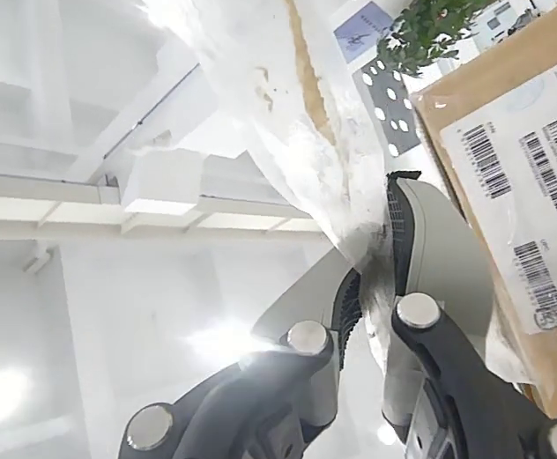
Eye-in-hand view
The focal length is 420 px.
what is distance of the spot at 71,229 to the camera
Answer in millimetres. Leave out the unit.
4580

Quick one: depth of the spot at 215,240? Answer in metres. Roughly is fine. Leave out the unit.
5.48

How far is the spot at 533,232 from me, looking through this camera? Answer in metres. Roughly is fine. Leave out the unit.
0.16

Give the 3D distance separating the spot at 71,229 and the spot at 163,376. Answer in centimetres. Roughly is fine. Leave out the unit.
168

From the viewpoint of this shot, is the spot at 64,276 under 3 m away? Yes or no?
no

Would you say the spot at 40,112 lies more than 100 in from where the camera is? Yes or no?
yes

